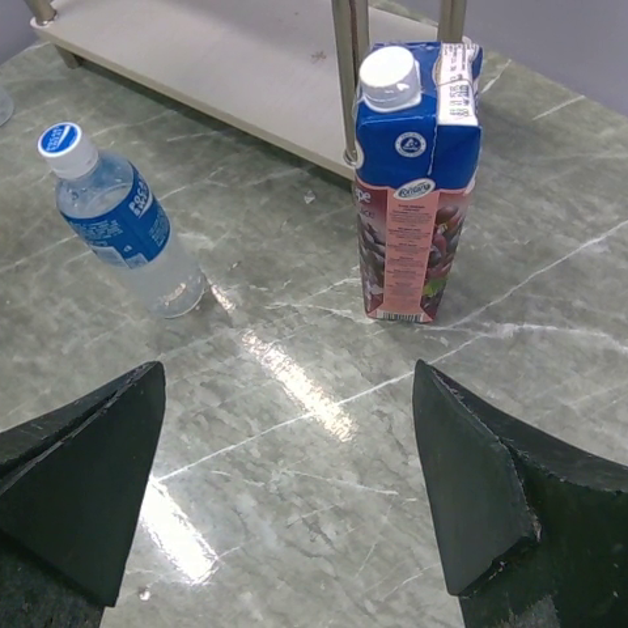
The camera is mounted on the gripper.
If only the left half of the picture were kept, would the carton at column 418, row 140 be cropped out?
yes
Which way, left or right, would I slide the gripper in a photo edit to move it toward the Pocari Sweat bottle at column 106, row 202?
left
